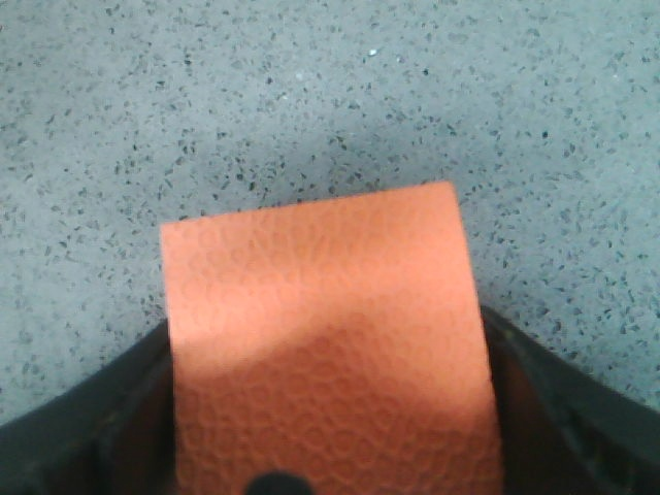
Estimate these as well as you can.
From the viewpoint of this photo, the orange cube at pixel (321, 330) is 9.5 cm away.
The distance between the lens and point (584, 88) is 17.6 cm.
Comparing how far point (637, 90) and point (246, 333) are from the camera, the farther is point (637, 90).
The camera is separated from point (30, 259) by 15.8 cm.
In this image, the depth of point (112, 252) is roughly 15.9 cm.
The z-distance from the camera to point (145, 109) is 17.2 cm.
